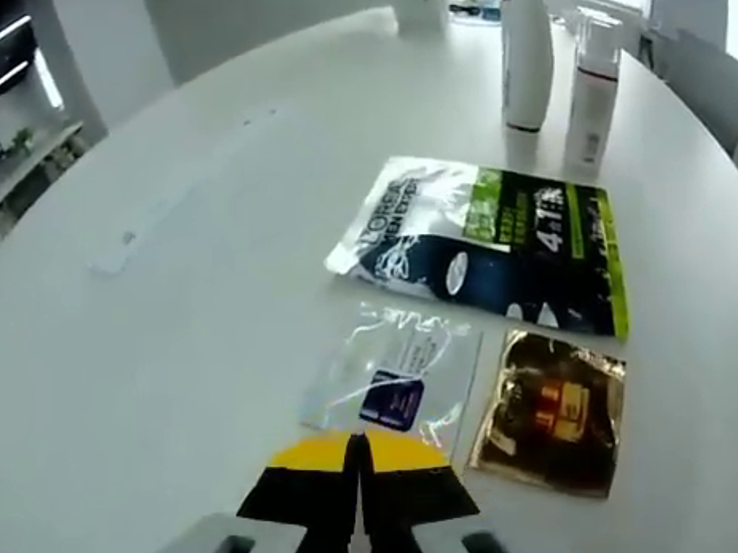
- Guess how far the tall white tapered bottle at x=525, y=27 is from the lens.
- 14.6 centimeters.
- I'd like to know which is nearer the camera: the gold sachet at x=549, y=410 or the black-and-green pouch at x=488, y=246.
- The gold sachet.
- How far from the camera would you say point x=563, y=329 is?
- 13.5 centimeters.
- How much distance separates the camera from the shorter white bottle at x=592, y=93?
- 15.6 centimeters.
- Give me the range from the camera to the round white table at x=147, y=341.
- 16.6 centimeters.
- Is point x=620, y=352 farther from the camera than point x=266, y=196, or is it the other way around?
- Point x=266, y=196.
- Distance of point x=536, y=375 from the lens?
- 12.5 centimeters.
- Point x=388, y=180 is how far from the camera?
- 21.6 centimeters.
